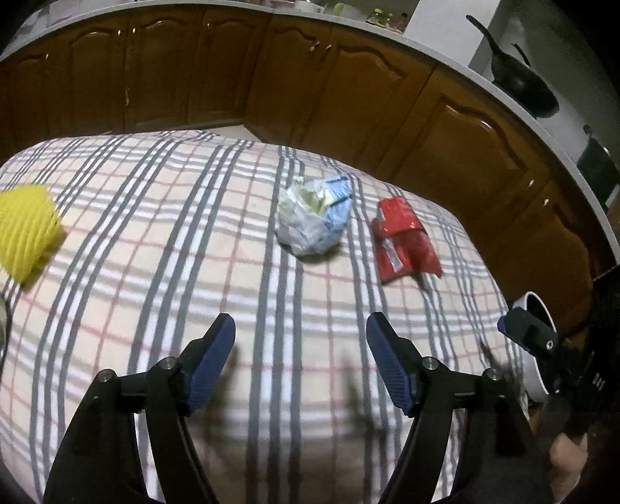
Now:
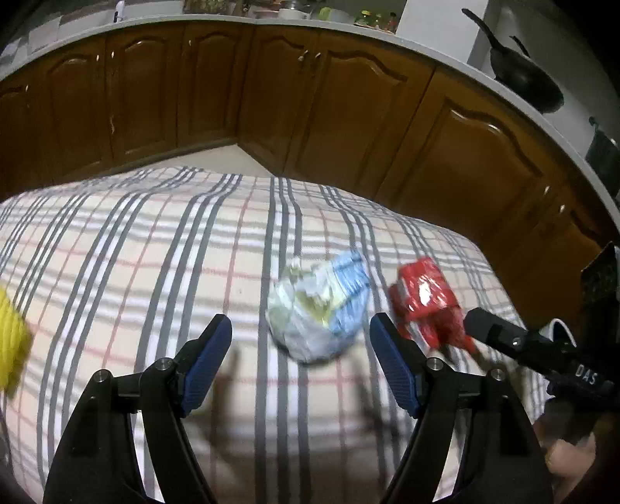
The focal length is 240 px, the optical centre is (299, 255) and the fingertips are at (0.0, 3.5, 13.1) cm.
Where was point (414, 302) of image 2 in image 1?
[389, 225]
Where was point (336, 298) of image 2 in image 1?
[327, 198]
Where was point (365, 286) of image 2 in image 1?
[348, 197]
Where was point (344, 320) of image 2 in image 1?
[333, 217]
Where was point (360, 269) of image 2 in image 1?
[345, 184]
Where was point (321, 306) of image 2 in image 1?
[317, 201]
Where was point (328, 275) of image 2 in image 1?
[322, 183]
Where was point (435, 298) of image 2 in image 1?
[407, 223]
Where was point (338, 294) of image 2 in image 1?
[328, 195]
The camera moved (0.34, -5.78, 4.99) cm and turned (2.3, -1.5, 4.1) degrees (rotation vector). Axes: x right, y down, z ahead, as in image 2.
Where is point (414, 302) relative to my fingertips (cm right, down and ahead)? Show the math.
In image 1: (389, 225)
Lens distortion: too large to triangulate
Estimated depth ≈ 14.8 cm
Right of the camera ≈ 7.9 cm
Down from the camera ≈ 3.3 cm
Offset = (right, down, depth) - fingertips = (7.9, 3.3, 14.8) - (0.0, 3.5, 13.1) = (7.9, -0.2, 1.7) cm
Between the fingers? no
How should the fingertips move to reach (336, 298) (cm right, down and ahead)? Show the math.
In image 1: (327, 198)
Lens distortion: small
With the camera's turn undone = (327, 198) rotated by (-2.3, 1.5, -4.1) degrees = (329, 206)
Disparity in y = 206 - 298 = -92 px
Pixels from centre = 206 - 255 = -49 px
Depth = (focal length * move down - pixels from centre * move ahead) / disparity = (240 * (-5.78) - (-49) * 4.99) / (-92) = (-1387.2 - (-244.51)) / (-92) = -1142.69 / (-92) = 12.4 cm
Right of the camera = (x - centre x) * depth / focal length = (336 - 299) * 12.4 / 240 = 1.9 cm
Down from the camera = (y - centre y) * depth / focal length = (298 - 255) * 12.4 / 240 = 2.2 cm
Offset = (right, down, depth) - fingertips = (1.9, 2.2, 12.4) - (0.0, 3.5, 13.1) = (1.9, -1.3, -0.7) cm
Between the fingers? maybe
